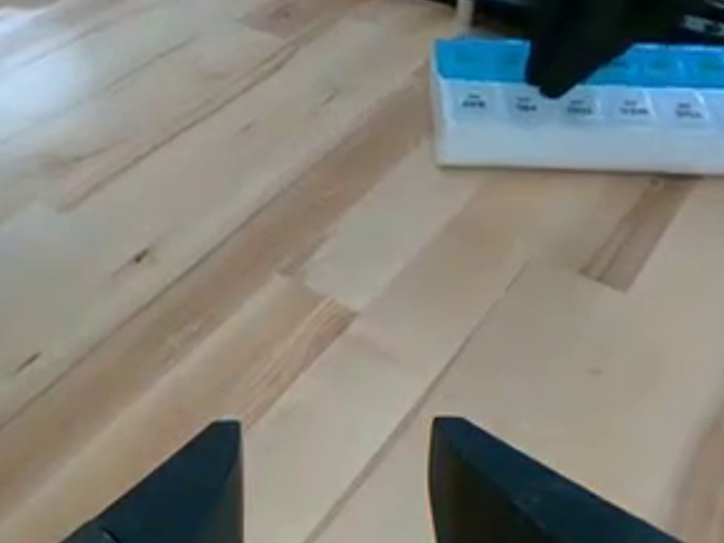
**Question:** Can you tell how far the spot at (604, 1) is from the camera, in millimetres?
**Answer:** I'd say 398 mm.

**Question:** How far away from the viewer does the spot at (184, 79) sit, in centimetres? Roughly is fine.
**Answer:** 50 cm or so.

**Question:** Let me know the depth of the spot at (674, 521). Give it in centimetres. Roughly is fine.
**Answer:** 29 cm.

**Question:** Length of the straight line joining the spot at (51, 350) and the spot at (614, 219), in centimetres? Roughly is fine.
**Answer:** I'd say 28 cm.

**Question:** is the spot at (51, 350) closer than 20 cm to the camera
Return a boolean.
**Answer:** False

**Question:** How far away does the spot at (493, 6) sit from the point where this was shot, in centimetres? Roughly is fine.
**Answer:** 56 cm, roughly.

